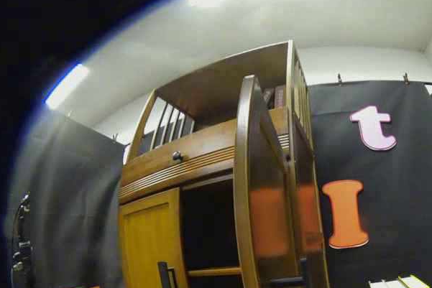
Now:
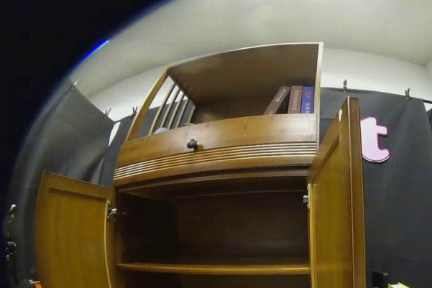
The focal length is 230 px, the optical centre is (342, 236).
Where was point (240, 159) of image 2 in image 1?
[220, 163]
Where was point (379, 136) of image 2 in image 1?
[383, 124]
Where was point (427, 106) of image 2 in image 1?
[429, 88]
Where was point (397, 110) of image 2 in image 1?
[397, 96]
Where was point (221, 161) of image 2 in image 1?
[205, 167]
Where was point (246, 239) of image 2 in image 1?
hidden
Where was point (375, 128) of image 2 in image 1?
[376, 116]
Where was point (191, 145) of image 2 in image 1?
[176, 157]
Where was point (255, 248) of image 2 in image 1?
hidden
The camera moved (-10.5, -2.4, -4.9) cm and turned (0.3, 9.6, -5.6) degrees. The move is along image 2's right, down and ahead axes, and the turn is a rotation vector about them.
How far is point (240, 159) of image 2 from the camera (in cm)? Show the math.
In image 1: (220, 163)
Lens distortion: too large to triangulate
Estimated depth ≈ 45.6 cm
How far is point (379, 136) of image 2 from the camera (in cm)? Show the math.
In image 1: (383, 124)
Lens distortion: too large to triangulate
Estimated depth ≈ 115.8 cm
